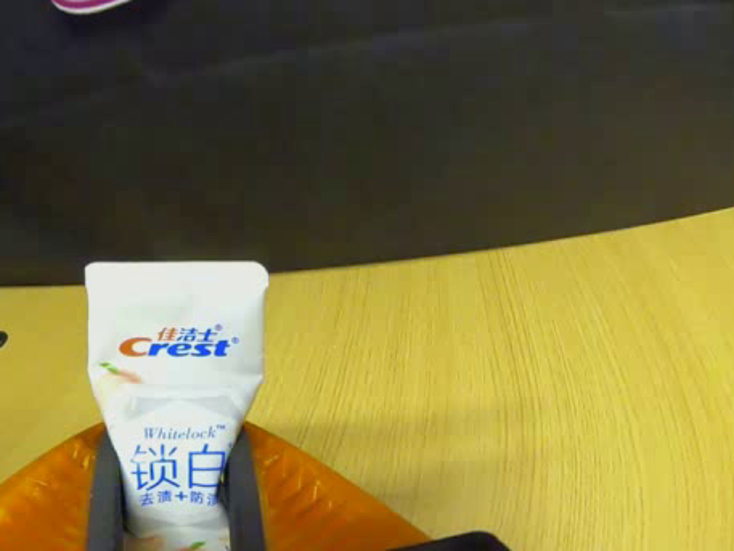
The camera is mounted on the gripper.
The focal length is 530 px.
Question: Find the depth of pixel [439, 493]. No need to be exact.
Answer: Approximately 27 centimeters.

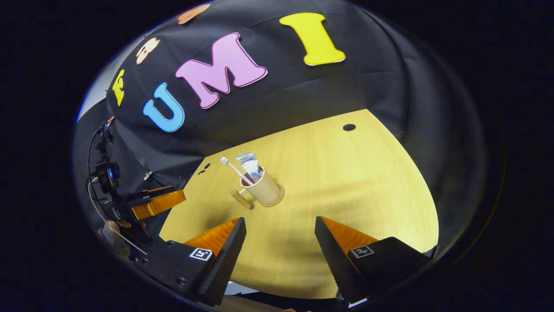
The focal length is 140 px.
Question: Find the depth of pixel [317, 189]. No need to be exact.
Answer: Approximately 34 centimeters.

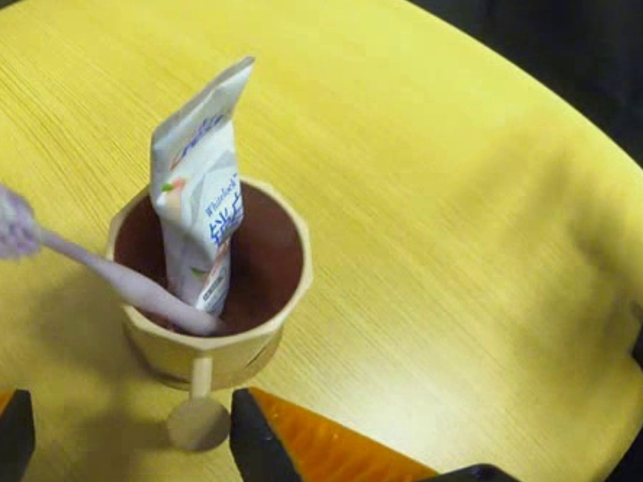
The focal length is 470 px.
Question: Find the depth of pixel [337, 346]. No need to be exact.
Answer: Approximately 26 centimeters.

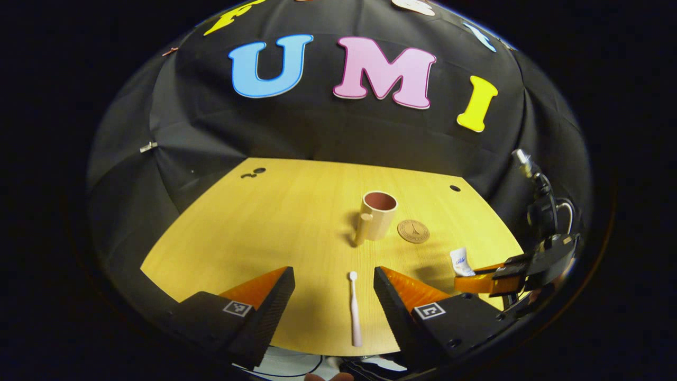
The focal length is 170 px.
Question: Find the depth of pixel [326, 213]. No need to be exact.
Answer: Approximately 45 centimeters.

